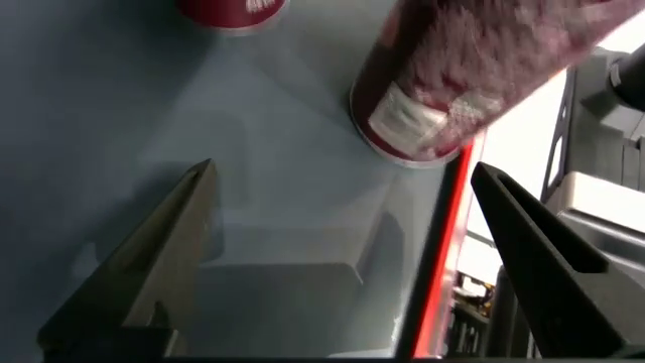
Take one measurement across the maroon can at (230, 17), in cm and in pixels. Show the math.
Real size ≈ 4.6 cm
Edges: (189, 17), (278, 17)
Size in pixels = 278 − 189 = 89 px
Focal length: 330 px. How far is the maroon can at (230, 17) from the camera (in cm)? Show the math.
Depth = focal length × real size ÷ size in pixels = 330 × 4.6 ÷ 89 = 17.1 cm
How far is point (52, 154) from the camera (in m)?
0.14
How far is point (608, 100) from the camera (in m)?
0.42
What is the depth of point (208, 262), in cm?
13.5
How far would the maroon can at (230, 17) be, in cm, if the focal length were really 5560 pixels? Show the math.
Depth = focal length × real size ÷ size in pixels = 5560 × 4.6 ÷ 89 = 287.4 cm
